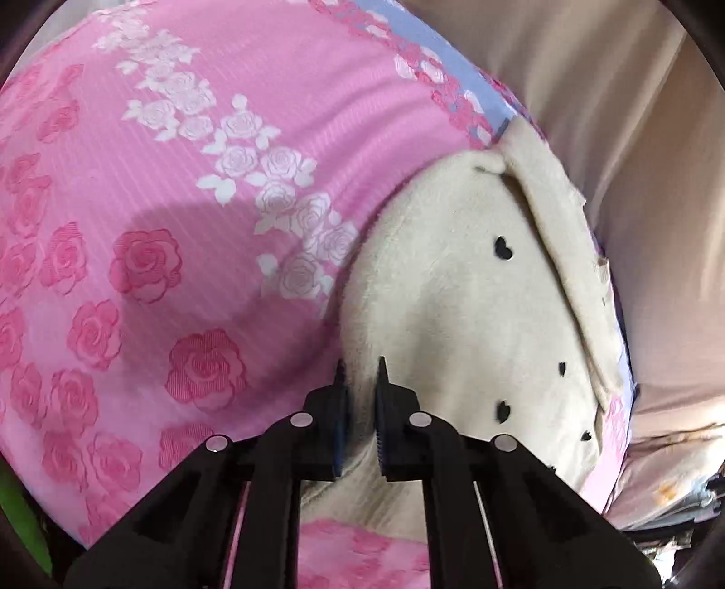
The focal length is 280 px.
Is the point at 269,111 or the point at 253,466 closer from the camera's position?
the point at 253,466

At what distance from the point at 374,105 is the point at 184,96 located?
148mm

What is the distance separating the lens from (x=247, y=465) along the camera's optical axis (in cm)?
6.6

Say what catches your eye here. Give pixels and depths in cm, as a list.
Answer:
- pink rose bedspread [181,190]: 11.5 cm

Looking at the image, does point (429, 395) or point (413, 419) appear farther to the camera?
point (429, 395)

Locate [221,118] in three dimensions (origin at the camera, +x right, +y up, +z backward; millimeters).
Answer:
(-87, 109, -131)

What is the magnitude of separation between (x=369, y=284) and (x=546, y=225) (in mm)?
259

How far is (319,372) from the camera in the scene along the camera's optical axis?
0.134 meters

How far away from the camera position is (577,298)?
28.0cm

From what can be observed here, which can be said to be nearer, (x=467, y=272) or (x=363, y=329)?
(x=363, y=329)

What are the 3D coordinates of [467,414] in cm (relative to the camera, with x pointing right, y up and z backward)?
(7.1, -8.1, -16.6)

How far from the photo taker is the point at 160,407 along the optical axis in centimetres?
9.5

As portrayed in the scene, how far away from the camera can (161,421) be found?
3.66 inches

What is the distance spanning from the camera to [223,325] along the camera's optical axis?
0.117 m

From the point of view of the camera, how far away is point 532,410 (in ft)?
0.682

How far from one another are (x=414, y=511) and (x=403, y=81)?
0.367 metres

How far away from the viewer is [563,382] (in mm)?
249

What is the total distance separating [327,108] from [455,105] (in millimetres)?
193
